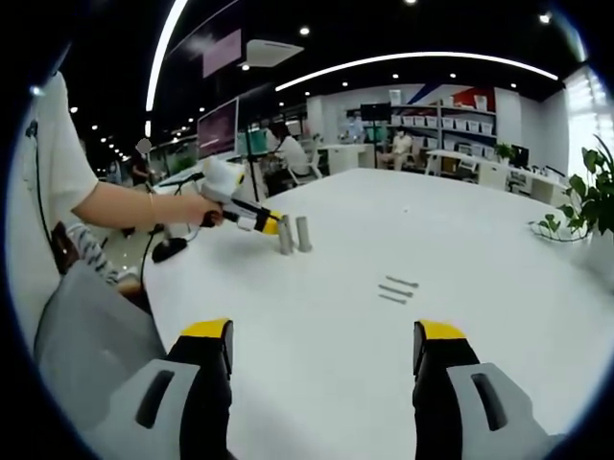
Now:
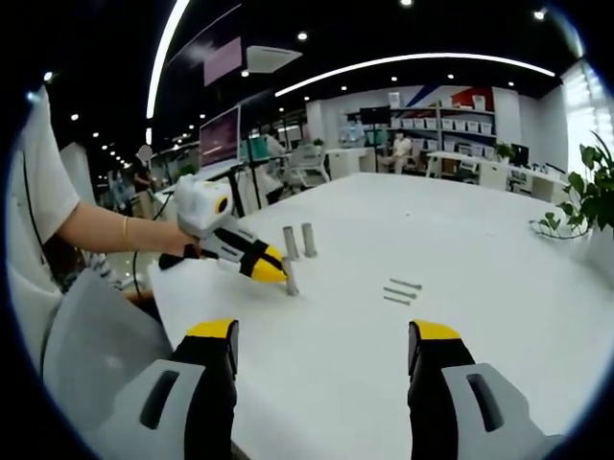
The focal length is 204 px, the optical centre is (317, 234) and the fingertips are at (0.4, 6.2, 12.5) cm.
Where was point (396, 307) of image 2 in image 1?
[392, 305]
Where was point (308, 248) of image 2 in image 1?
[302, 243]
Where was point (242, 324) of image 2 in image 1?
[236, 324]
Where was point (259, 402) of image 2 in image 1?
[257, 399]
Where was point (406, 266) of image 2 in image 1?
[402, 264]
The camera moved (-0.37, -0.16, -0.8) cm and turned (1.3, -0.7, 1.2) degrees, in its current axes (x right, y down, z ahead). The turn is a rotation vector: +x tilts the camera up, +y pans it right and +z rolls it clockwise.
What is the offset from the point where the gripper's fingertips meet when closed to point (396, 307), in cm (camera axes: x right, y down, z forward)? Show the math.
In image 1: (392, 305)
Lens distortion: small
With the camera's turn undone = (392, 305) rotated by (-1.3, 0.7, -1.2) degrees = (397, 309)
Parallax in y = 309 − 307 = 2 px, too small to triangulate
Depth by eye ≈ 24.7 cm
Right of the camera ≈ 10.6 cm
Down from the camera ≈ 9.8 cm
Offset = (right, down, depth) − fingertips = (10.6, 9.8, 24.7) − (0.4, 6.2, 12.5) = (10.2, 3.6, 12.2) cm
Between the fingers? no
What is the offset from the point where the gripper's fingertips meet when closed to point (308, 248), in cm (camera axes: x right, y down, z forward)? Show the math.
In image 1: (302, 243)
Lens distortion: small
With the camera's turn undone = (302, 243) rotated by (-1.3, 0.7, -1.2) degrees = (305, 248)
Parallax in x = 305 − 308 = -3 px, too small to triangulate
Depth by eye ≈ 38.7 cm
Right of the camera = (x − centre x) × depth ÷ focal length = (308 − 317) × 38.7 ÷ 204 = -1.7 cm
Down from the camera = (y − centre y) × depth ÷ focal length = (248 − 234) × 38.7 ÷ 204 = 2.7 cm
Offset = (right, down, depth) − fingertips = (-1.7, 2.7, 38.7) − (0.4, 6.2, 12.5) = (-2.1, -3.5, 26.2) cm
Between the fingers? no
